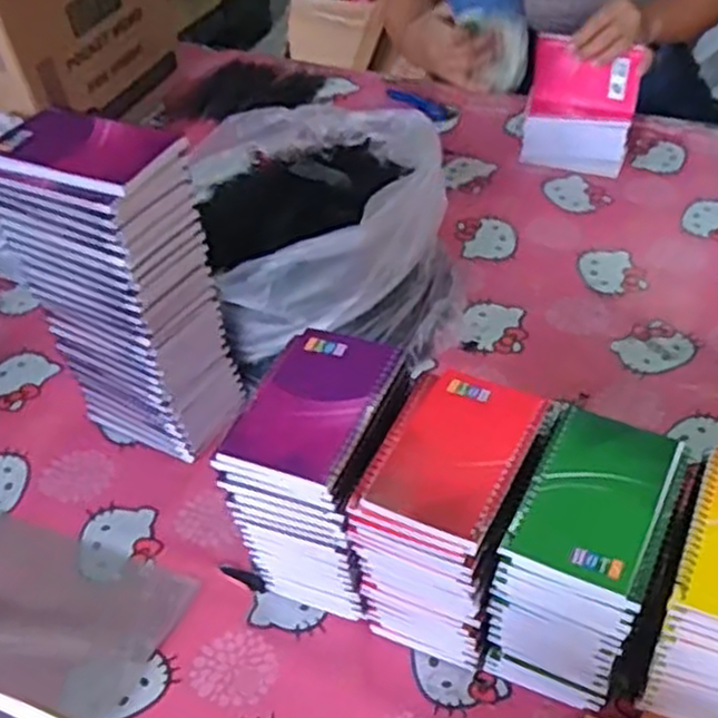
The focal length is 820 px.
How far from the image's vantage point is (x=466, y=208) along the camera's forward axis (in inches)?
42.60

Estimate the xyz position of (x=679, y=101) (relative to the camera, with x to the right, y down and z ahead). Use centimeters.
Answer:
(53.2, -42.3, 137.0)

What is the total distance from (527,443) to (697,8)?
0.99 m

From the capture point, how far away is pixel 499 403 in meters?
0.57

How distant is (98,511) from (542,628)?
438mm

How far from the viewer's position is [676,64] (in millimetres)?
1361

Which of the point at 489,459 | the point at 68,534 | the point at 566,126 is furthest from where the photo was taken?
the point at 566,126

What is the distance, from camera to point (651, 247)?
0.98 meters

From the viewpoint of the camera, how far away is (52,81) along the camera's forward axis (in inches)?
45.59

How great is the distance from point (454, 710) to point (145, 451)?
40.3cm

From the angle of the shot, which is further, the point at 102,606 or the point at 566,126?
the point at 566,126

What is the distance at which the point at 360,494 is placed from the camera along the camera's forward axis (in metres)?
0.52

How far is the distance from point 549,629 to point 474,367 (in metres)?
0.36

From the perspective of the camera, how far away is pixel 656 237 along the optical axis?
999 millimetres

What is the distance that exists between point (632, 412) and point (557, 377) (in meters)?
0.09

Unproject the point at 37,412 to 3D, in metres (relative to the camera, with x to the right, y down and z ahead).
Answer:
(-0.329, 0.058, 0.879)

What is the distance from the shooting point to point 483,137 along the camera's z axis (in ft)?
4.00

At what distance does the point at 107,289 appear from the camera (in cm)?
67.9

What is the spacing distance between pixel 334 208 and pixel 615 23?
48.3cm

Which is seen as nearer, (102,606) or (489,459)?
(489,459)

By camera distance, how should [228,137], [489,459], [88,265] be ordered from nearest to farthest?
[489,459]
[88,265]
[228,137]

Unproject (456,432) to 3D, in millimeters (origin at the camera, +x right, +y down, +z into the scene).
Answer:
(67, 50, 556)

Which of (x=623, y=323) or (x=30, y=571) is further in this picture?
(x=623, y=323)
